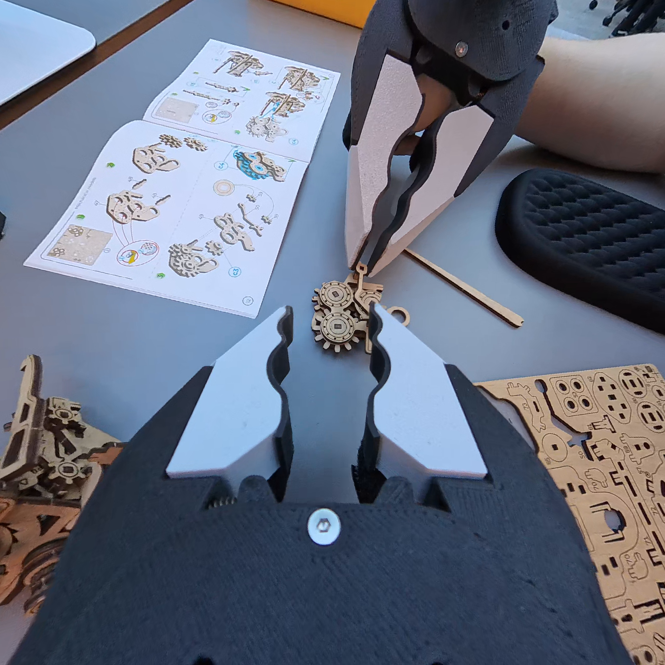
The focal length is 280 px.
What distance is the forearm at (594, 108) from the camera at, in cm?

roughly 24.6 centimeters

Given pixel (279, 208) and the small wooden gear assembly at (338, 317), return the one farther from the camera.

pixel (279, 208)

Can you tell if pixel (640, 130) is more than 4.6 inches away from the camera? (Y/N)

Y

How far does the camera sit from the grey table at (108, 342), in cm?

roughly 15.5 centimeters

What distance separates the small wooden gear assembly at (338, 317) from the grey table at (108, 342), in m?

roughly 0.129 meters

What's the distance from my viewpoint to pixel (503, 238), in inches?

roughly 8.9 inches

